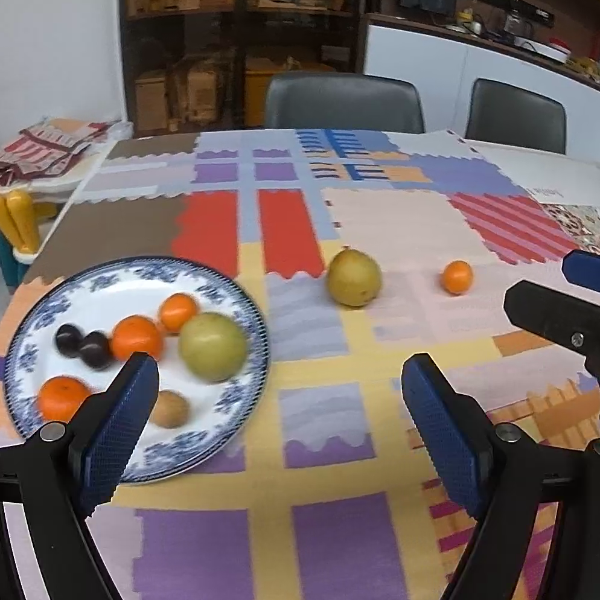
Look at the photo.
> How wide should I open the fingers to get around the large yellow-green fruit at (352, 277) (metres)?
0.047 m
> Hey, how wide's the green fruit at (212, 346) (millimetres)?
44 mm
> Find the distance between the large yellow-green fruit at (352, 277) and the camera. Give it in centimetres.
29.7 cm
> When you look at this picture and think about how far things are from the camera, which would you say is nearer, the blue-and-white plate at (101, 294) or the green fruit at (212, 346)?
The green fruit
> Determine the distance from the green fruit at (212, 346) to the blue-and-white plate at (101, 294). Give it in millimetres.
144 mm
